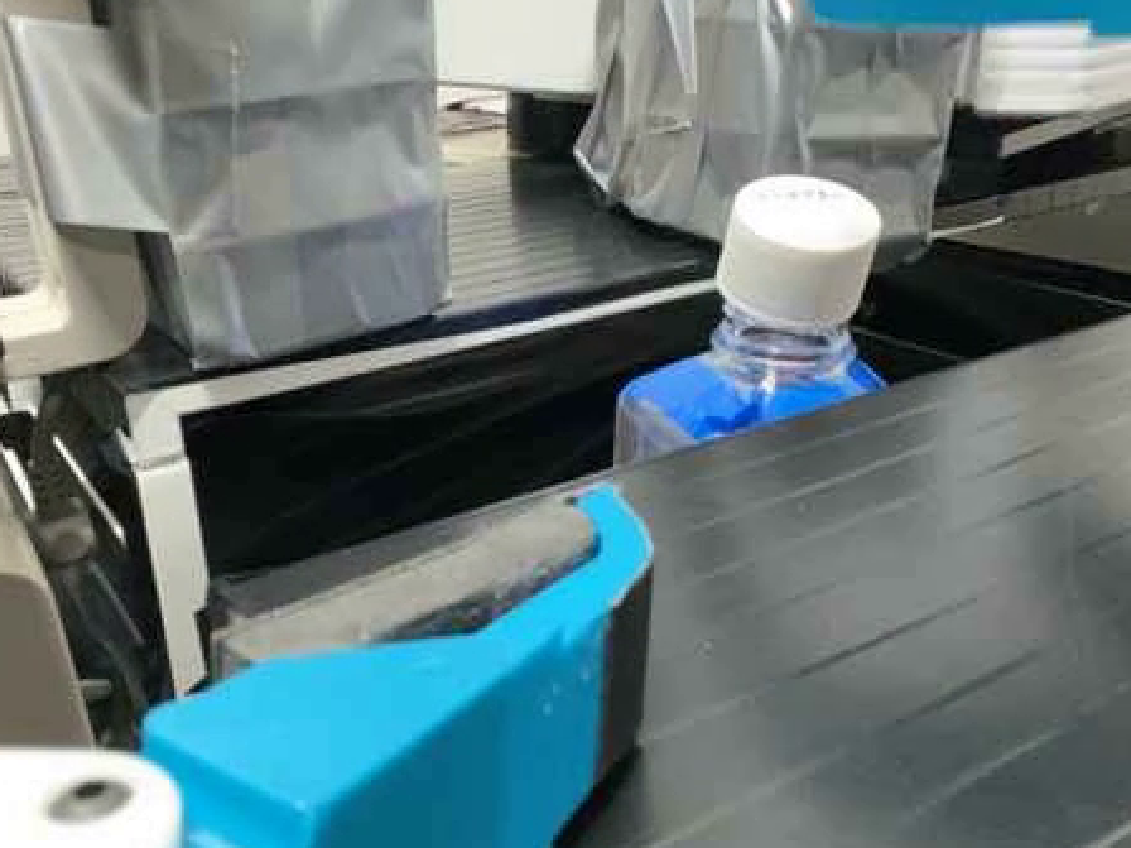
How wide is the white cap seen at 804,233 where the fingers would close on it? roughly 3.7 cm
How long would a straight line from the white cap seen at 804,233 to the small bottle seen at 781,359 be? roughly 3.9 cm
